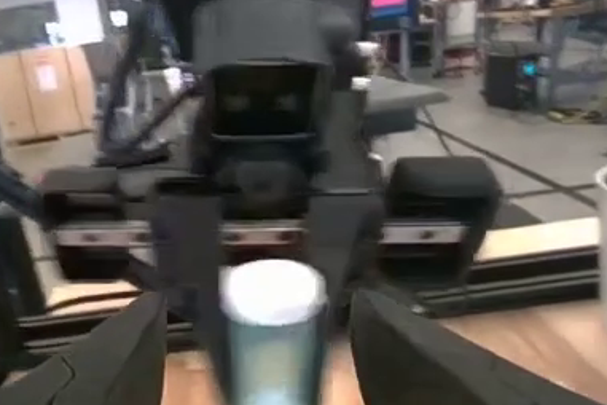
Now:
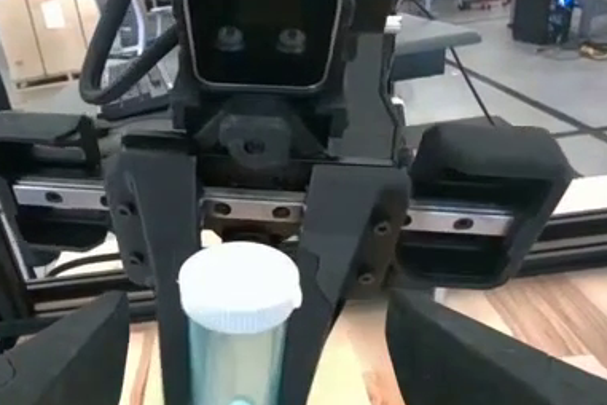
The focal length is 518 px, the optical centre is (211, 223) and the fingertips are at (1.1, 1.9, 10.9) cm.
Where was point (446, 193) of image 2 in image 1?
[413, 212]
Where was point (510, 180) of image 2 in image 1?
[459, 199]
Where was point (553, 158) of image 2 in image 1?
[487, 178]
